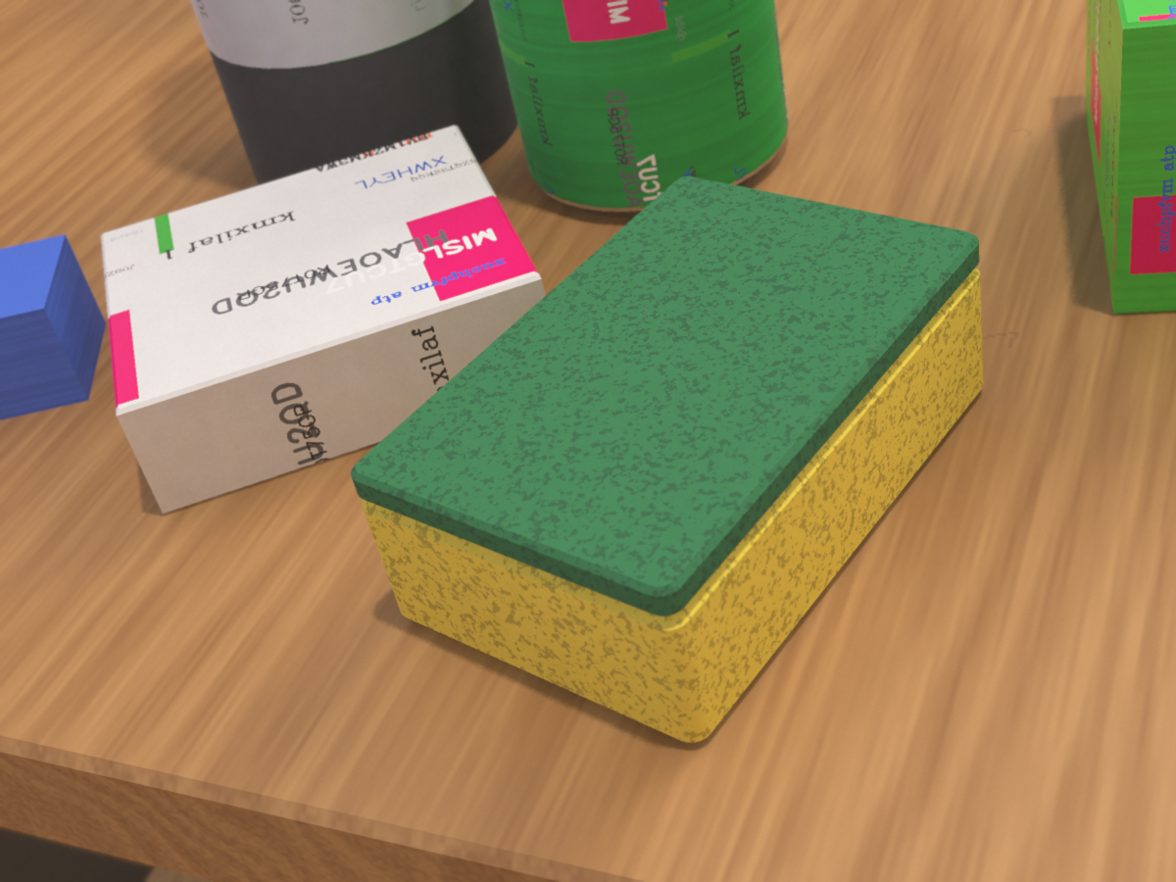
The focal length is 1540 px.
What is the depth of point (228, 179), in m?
0.426
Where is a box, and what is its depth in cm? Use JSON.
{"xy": [306, 313], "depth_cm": 31.1}
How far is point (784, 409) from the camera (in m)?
0.246
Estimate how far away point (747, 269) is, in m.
0.280
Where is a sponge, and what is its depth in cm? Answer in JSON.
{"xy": [679, 445], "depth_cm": 24.4}
